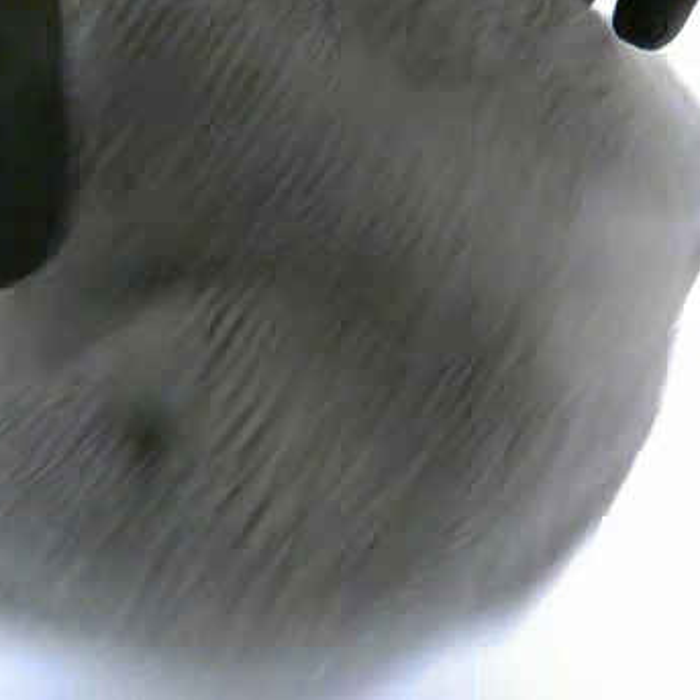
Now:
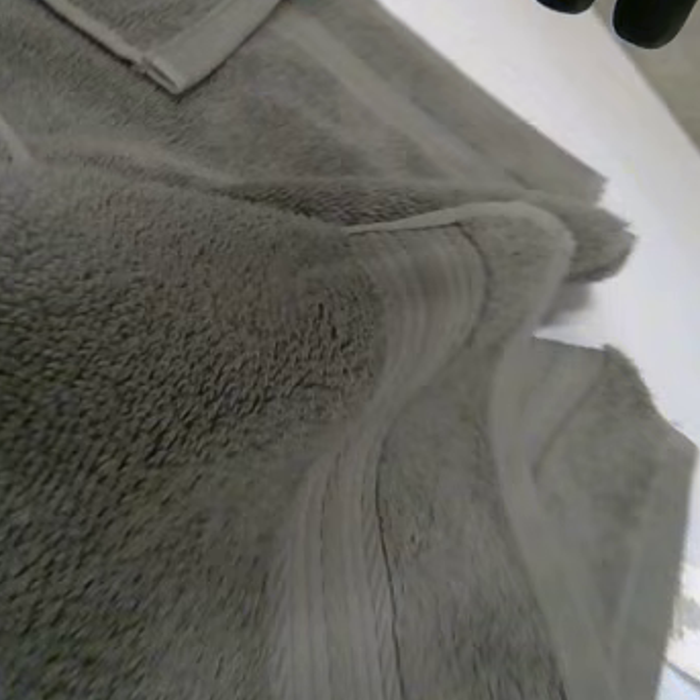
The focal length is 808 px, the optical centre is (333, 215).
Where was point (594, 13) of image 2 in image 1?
out of view
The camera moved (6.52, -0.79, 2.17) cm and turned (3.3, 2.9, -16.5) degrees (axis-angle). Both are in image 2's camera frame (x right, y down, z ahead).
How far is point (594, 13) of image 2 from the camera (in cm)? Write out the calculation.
Match in image 1: out of view, so can't triangulate
Depth by eye ≈ 74.2 cm
